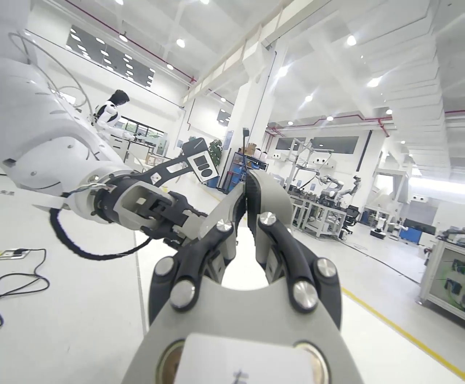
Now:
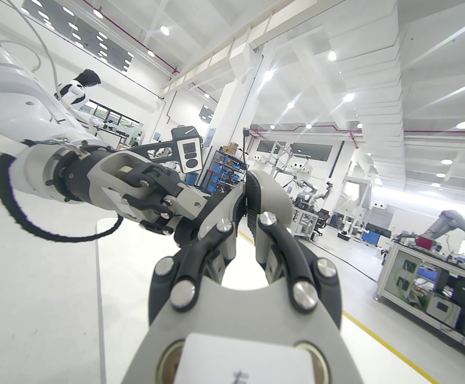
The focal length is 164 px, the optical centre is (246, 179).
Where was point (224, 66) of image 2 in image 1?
[238, 68]
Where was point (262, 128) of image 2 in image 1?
[279, 125]
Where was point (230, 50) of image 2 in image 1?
[243, 52]
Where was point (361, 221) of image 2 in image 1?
[397, 217]
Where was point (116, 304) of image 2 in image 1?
hidden
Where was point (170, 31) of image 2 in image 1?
[186, 43]
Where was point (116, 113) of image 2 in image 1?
[143, 126]
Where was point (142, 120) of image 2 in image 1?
[166, 130]
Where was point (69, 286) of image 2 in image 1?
[115, 282]
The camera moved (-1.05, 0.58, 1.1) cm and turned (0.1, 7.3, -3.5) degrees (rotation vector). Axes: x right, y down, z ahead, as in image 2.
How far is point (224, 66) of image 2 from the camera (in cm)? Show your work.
In image 1: (238, 68)
Lens distortion: small
Without the rotation = (238, 68) rotated by (-0.1, -7.3, 3.5) degrees = (224, 66)
Shift in x = 224 - 224 = 0 px, too small to triangulate
Depth: about 549.7 cm
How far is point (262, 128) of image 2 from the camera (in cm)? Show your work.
In image 1: (279, 125)
Lens distortion: small
Without the rotation = (279, 125) rotated by (-0.1, -7.3, 3.5) degrees = (261, 128)
Shift in x = 261 - 262 = -1 px, too small to triangulate
Depth: about 767.1 cm
